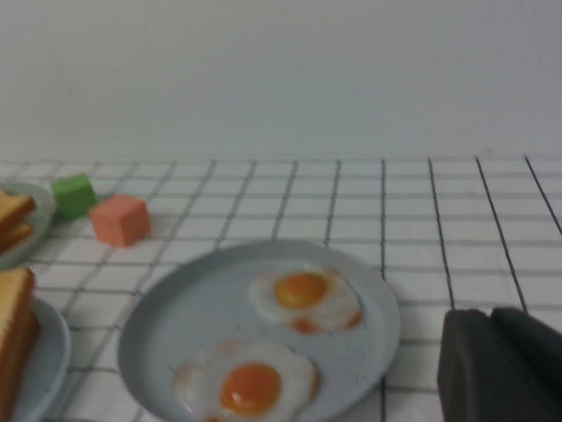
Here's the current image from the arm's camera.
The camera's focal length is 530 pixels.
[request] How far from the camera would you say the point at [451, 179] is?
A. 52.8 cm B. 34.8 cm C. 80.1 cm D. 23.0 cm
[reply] A
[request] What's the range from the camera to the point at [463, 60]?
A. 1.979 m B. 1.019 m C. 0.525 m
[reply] C
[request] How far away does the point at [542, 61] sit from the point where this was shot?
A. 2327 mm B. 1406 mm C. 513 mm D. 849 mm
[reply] C
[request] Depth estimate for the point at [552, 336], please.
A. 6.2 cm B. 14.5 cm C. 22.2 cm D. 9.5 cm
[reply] D
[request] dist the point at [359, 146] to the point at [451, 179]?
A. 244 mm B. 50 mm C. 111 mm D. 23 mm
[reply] C
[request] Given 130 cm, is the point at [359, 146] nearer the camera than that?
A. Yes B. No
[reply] A
